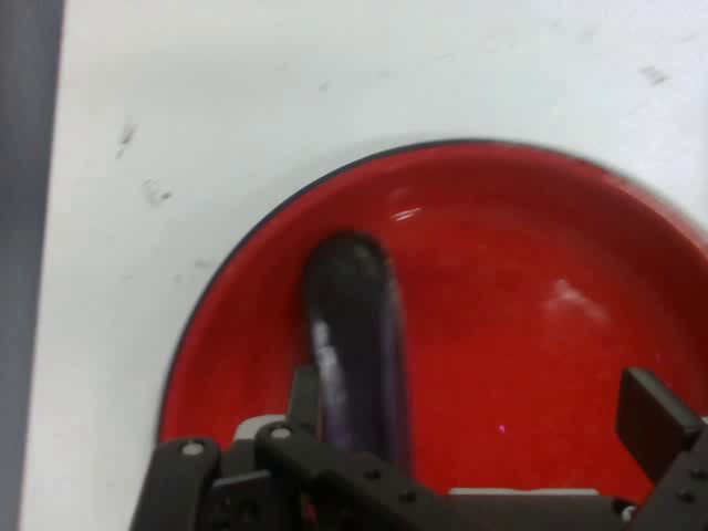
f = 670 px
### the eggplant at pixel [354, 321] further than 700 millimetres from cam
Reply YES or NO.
NO

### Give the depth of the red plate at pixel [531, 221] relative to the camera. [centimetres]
29.2 centimetres

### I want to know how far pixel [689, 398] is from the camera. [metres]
0.274 metres

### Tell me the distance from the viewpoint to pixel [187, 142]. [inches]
13.3 inches

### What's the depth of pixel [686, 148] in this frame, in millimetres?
299 millimetres

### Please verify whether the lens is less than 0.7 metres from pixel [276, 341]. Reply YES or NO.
YES

